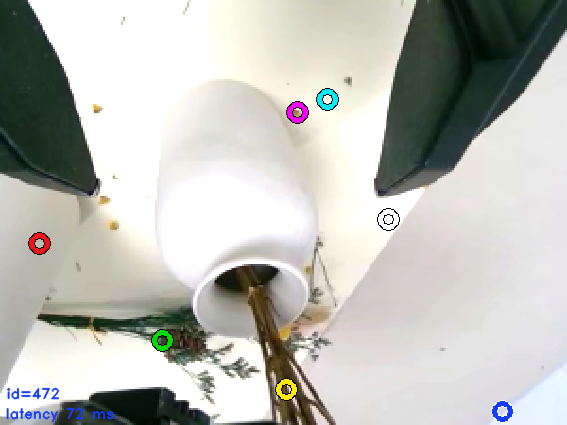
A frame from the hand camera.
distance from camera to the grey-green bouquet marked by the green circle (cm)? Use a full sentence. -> Measured from the camera, the grey-green bouquet marked by the green circle is 35.6 centimeters away.
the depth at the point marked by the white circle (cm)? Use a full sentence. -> The depth of the point marked by the white circle is 35.2 centimeters.
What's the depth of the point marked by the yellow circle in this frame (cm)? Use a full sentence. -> Measured from the camera, the point marked by the yellow circle is 14.8 centimeters away.
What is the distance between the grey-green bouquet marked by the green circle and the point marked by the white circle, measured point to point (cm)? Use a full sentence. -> Measured in 3D, the distance from the grey-green bouquet marked by the green circle to the point marked by the white circle is 21.8 centimeters.
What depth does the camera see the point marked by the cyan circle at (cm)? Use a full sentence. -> From the viewpoint of this photo, the point marked by the cyan circle is 27.5 centimeters away.
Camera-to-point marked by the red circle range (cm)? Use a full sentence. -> The depth of the point marked by the red circle is 22.7 centimeters.
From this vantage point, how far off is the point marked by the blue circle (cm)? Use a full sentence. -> The camera is separated from the point marked by the blue circle by 65.1 centimeters.
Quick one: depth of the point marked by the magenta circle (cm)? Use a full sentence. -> The camera depth at the point marked by the magenta circle is 27.6 centimeters.
